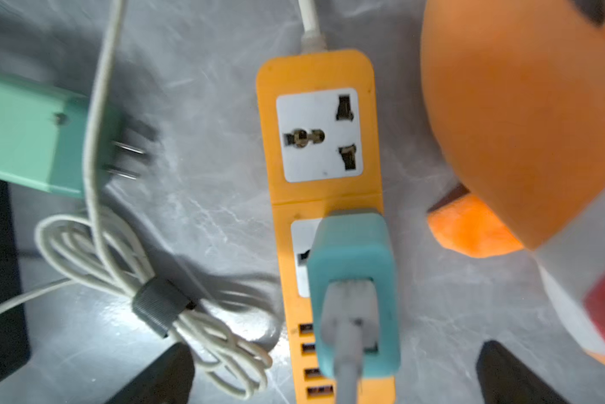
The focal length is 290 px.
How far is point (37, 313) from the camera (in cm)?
16.5
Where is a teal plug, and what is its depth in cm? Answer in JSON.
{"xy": [352, 250], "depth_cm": 8.6}
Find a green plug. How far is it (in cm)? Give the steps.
Pixel: (23, 138)
Opposite edges: (14, 182), (36, 82)
Apparent span = √((36 − 14)² + (182 − 82)²) = 102 px
Physical span ≈ 4.1 cm
Distance = focal length × physical span / apparent span = 290 × 4.1 / 102 = 11.7 cm
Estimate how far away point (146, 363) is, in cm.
17.1
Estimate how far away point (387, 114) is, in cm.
14.8
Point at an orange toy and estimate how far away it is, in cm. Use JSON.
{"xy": [549, 121], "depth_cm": 9.7}
